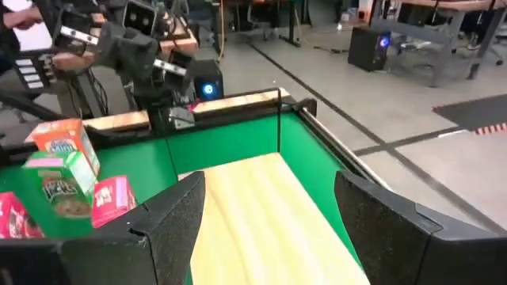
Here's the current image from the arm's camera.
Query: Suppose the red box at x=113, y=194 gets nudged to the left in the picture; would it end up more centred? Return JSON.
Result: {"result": "no"}
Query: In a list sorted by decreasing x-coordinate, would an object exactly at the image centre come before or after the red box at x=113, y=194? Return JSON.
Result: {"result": "before"}
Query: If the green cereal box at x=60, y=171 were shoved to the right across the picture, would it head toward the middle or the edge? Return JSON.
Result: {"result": "the middle"}
